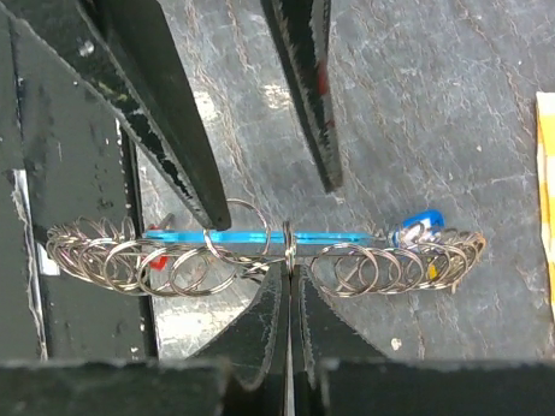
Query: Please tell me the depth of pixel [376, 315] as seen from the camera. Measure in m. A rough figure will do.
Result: Close to 0.29 m.
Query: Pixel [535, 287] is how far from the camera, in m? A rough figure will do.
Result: Roughly 0.29 m from the viewpoint.
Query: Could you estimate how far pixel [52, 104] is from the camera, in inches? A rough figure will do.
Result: That's 12 in.
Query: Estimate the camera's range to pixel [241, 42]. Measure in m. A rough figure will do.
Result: Somewhere near 0.30 m.
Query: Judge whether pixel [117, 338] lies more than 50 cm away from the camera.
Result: no
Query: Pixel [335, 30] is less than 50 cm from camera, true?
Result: yes
